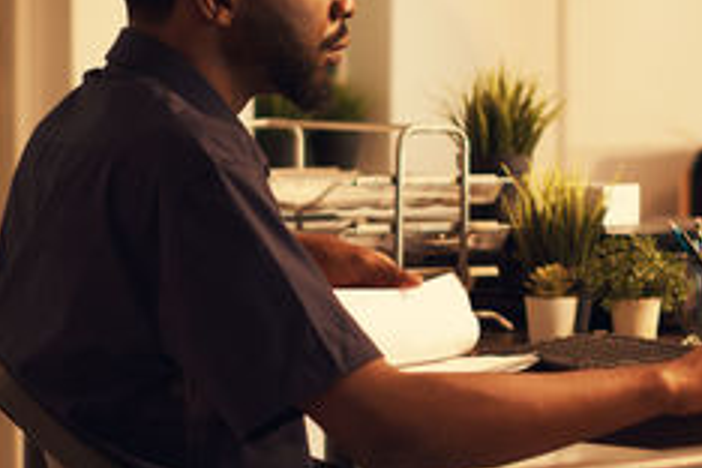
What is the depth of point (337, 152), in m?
4.469
